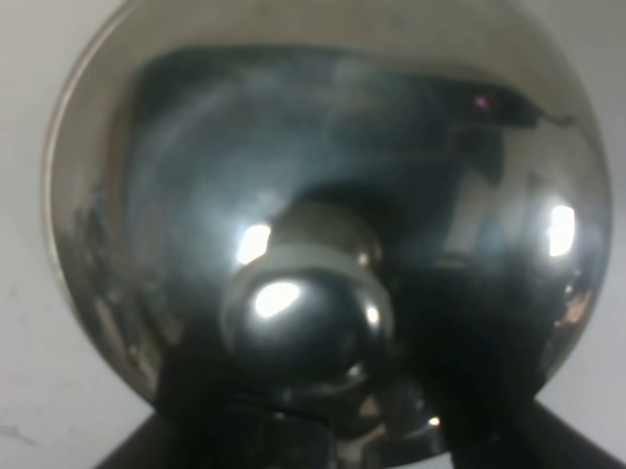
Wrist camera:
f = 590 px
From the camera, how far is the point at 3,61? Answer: 16.4cm
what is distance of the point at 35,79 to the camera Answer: 16.5cm
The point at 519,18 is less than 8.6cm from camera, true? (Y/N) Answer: N
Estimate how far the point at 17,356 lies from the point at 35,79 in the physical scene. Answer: 8.6cm
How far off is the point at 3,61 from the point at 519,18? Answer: 13.8cm
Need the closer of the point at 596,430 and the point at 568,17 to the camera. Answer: The point at 568,17
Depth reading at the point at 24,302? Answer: 18.4cm
